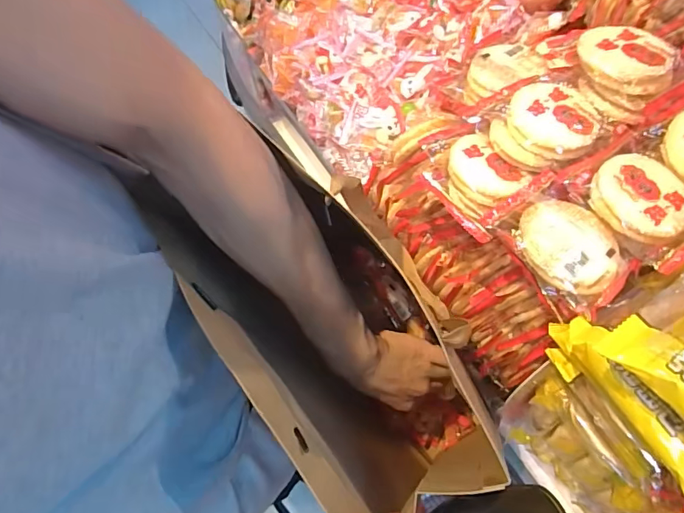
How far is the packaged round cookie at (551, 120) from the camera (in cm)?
38.5
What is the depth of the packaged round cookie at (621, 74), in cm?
38.5
